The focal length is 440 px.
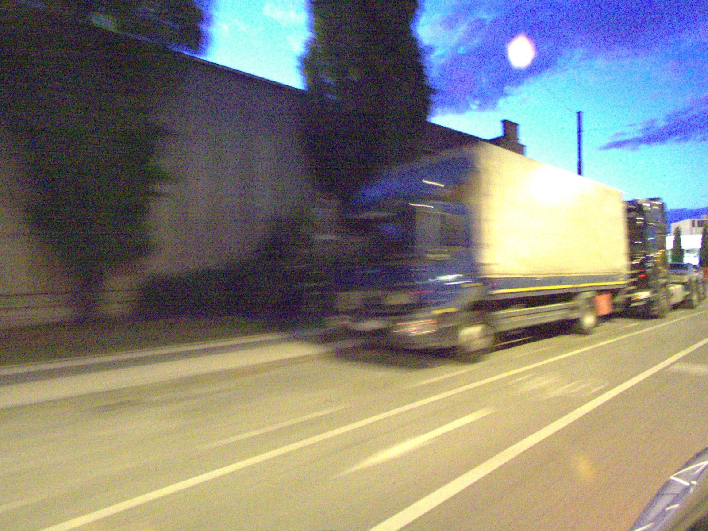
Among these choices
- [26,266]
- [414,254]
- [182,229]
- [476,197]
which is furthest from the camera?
[182,229]

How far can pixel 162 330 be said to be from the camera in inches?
408

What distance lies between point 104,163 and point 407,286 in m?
8.24

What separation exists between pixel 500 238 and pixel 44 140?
9.95 metres

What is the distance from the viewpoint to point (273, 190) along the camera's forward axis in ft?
51.9

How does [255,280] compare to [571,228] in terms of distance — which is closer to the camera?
[571,228]

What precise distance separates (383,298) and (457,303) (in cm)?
115

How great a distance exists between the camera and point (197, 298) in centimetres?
1233

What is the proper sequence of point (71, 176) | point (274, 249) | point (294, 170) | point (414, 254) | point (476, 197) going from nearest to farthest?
point (414, 254)
point (476, 197)
point (71, 176)
point (274, 249)
point (294, 170)

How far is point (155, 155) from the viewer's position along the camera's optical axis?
425 inches

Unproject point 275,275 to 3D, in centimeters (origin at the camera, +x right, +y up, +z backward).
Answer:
(-236, -28, -1314)

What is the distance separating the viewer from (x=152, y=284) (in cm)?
1206

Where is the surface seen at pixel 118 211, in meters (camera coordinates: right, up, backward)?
(-5.98, 1.31, -10.85)

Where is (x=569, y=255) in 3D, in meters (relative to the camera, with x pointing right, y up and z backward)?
(4.54, 0.21, -9.53)

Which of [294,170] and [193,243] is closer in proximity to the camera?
[193,243]

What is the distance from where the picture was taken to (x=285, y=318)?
12547mm

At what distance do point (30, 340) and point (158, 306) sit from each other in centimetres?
348

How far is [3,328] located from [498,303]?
37.6ft

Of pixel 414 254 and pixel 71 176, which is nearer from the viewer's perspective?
pixel 414 254

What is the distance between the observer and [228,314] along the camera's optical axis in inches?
518

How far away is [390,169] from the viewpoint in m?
9.26

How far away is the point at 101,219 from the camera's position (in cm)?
1014

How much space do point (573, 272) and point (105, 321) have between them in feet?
37.2
